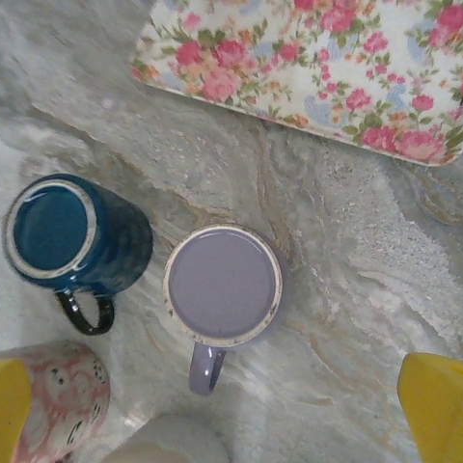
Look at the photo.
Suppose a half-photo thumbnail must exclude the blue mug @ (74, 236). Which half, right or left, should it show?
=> Right
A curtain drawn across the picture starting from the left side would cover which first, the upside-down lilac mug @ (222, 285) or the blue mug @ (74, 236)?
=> The blue mug
